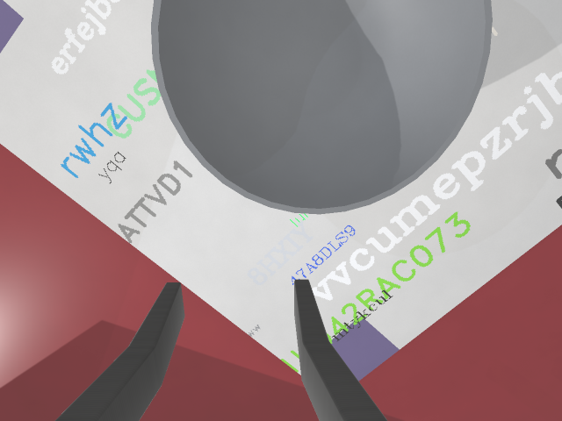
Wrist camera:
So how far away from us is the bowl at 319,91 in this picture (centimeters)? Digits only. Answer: 20.9
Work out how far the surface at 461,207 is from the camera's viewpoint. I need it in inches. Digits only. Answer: 9.4
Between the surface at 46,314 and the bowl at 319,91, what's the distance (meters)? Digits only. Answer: 0.246
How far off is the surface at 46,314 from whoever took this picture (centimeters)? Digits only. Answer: 26.1
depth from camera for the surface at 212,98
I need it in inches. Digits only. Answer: 7.5
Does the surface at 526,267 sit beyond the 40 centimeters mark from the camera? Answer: Nope
